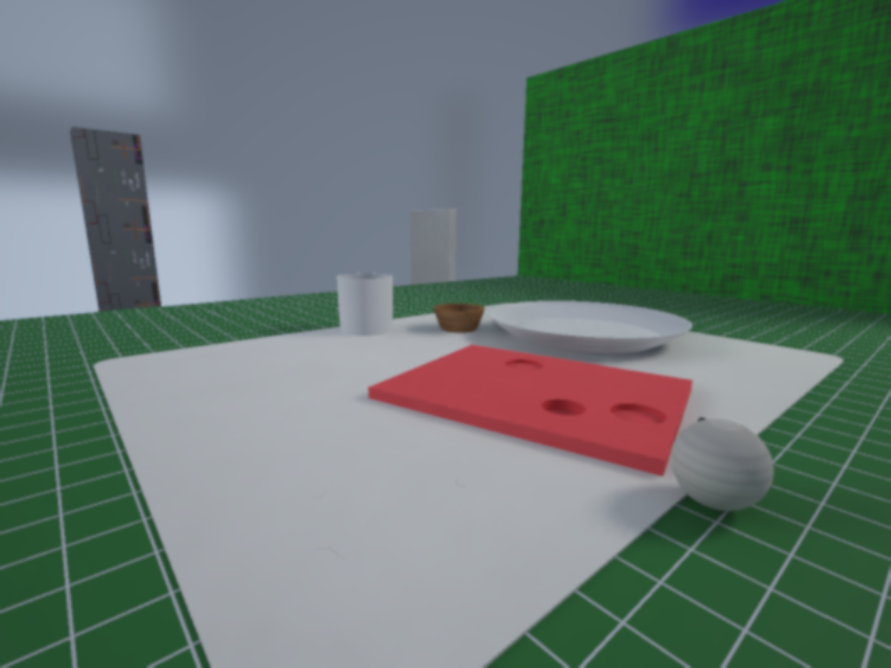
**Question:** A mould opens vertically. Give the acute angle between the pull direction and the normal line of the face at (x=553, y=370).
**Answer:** ~0 degrees

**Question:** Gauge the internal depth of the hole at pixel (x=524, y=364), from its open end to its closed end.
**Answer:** ~0.4 cm

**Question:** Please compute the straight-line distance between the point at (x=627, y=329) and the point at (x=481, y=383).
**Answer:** ~29.4 cm

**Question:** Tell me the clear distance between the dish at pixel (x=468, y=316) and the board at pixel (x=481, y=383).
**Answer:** ~8.2 cm

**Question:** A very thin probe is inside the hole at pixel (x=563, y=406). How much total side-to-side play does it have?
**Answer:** ~2.9 cm

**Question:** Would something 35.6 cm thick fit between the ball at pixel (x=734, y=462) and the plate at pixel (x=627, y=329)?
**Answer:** no

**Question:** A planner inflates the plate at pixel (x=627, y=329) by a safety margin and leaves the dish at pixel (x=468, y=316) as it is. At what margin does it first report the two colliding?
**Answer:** ~0.6 cm

